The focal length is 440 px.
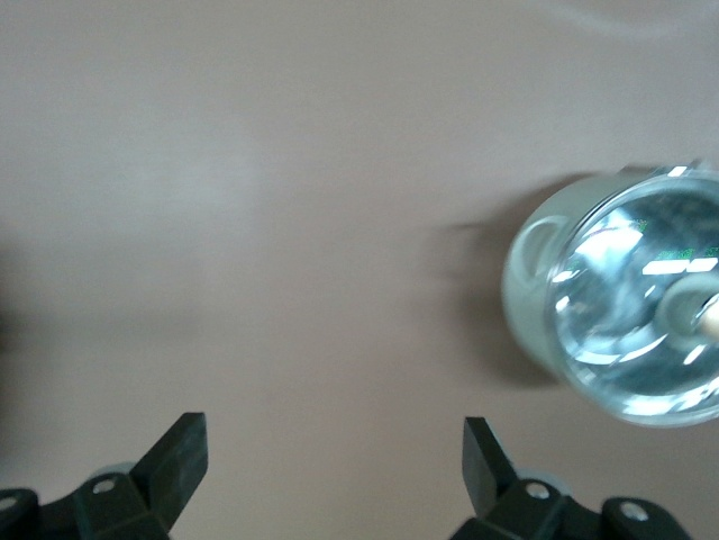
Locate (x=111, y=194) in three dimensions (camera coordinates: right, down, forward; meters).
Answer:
(-0.301, -0.097, 0.517)

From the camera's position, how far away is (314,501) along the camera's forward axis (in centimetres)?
58.3

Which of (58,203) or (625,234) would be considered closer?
(625,234)

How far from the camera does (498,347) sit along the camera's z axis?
21.77 inches

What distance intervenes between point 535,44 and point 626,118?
140 mm

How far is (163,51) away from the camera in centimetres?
49.3

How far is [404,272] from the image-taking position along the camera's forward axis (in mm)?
537

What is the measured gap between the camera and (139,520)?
0.279 ft

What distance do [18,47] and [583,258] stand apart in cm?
68.4

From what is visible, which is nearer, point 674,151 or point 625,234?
point 625,234

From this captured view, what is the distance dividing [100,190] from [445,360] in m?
0.470

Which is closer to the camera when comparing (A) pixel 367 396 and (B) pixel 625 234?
(B) pixel 625 234

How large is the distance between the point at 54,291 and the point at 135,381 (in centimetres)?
14.9

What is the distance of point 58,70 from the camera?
0.495m

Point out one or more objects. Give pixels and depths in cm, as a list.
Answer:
- pot (624, 304): 49.6 cm

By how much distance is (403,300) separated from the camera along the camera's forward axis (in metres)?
0.542

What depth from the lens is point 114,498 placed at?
98 mm

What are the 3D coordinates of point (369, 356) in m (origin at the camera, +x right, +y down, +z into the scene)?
(0.008, 0.103, 0.552)
